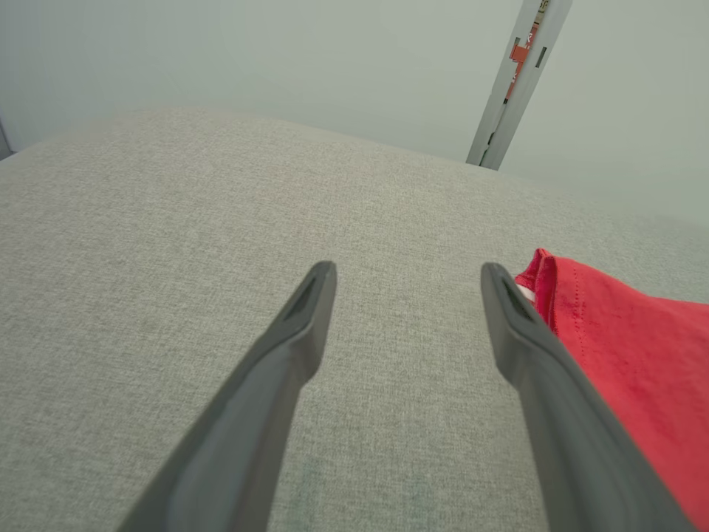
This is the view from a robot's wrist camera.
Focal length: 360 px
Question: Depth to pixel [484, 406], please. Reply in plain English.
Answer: The estimated depth of pixel [484, 406] from the camera is 18.8 centimetres.

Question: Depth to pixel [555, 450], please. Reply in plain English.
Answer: The estimated depth of pixel [555, 450] from the camera is 5.9 centimetres.

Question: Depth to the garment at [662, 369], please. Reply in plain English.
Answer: The estimated depth of the garment at [662, 369] from the camera is 17.5 centimetres.

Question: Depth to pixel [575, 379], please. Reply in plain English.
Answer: The estimated depth of pixel [575, 379] from the camera is 6.4 centimetres.

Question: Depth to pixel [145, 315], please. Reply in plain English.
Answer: The estimated depth of pixel [145, 315] from the camera is 20.2 centimetres.

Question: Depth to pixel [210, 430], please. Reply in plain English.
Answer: The estimated depth of pixel [210, 430] from the camera is 6.3 centimetres.

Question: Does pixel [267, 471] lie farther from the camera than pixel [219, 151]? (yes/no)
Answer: no

